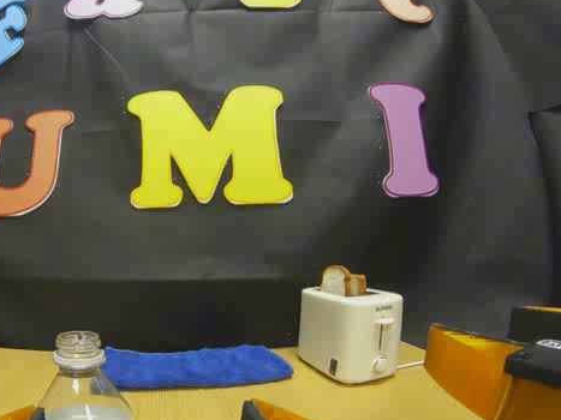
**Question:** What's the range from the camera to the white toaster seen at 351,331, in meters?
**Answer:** 0.54 m.

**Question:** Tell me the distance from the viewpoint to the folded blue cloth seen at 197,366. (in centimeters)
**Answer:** 54 cm.

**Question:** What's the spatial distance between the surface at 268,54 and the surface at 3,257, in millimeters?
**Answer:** 775 mm.

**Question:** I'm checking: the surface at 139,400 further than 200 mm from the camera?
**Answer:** Yes.

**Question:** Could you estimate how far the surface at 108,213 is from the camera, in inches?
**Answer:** 27 in.

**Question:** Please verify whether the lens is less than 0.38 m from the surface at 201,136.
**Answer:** No.

